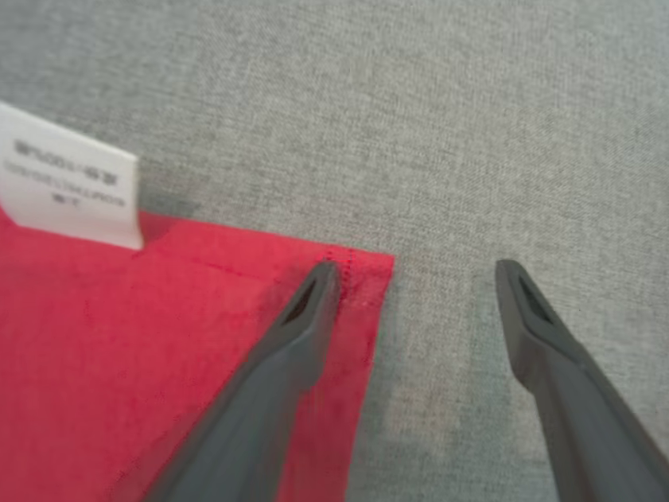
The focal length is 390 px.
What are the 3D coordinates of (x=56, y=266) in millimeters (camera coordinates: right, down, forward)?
(-64, 4, 101)

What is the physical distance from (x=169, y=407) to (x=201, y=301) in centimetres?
2.6

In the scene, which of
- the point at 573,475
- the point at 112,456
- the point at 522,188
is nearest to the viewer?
the point at 573,475

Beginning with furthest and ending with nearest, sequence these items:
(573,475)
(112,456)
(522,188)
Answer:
(522,188) > (112,456) > (573,475)

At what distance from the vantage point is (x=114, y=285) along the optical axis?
103 mm

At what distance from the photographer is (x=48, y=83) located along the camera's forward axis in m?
0.11

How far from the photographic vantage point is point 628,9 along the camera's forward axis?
139mm

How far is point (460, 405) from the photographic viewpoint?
11.1 cm

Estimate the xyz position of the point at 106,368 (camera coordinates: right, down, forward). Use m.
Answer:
(-0.053, 0.028, 0.102)

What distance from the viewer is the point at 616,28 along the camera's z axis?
136mm

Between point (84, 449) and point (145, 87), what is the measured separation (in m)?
0.09

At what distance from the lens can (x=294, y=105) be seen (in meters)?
0.12

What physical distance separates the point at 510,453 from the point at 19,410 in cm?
12.6

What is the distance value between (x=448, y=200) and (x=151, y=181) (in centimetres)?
8.2

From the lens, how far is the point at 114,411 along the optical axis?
0.333 feet

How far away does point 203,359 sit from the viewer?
0.10 meters

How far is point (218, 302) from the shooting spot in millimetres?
105

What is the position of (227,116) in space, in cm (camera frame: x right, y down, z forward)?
(-3.0, -3.8, 11.4)

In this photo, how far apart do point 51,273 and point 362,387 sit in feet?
0.26

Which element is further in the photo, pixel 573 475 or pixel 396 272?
pixel 396 272

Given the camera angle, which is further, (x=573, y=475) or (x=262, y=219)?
(x=262, y=219)

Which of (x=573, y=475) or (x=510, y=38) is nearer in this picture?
(x=573, y=475)

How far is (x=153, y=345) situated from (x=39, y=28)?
90 mm
